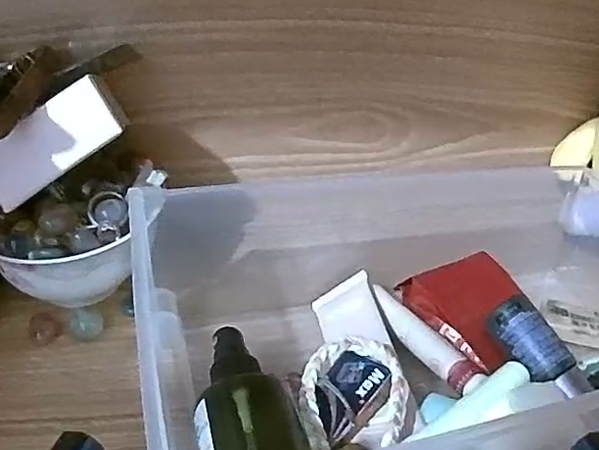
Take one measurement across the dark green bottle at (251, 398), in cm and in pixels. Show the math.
True size ≈ 3.5 cm
Endpoints: (194, 412), (285, 391)
Size in the image = √((285 - 194)² + (412 - 391)²) = 93 px
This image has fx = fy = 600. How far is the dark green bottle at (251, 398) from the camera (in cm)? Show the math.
Depth = focal length · true size / size in the image = 600 · 3.5 / 93 = 22.6 cm
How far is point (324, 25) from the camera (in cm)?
33.3
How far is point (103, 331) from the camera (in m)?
0.295
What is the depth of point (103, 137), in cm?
26.4
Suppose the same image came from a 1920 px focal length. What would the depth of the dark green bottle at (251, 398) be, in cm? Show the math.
Depth = focal length · true size / size in the image = 1920 · 3.5 / 93 = 72.3 cm
